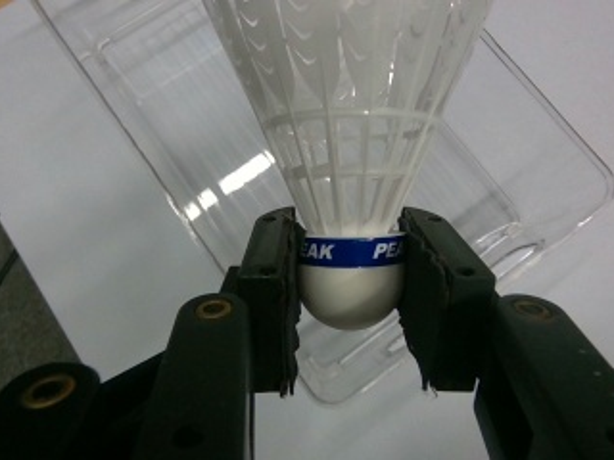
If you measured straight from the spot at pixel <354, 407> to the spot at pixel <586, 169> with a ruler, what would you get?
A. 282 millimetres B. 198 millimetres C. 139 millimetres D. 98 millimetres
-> B
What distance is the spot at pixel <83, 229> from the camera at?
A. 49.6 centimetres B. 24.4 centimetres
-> B
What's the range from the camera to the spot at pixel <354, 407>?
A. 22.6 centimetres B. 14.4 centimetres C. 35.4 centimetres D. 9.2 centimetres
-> A
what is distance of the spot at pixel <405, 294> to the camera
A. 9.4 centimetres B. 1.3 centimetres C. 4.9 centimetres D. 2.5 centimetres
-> A
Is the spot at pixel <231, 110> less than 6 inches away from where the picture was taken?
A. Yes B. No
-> B
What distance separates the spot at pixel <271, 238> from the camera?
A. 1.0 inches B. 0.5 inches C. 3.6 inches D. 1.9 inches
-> C
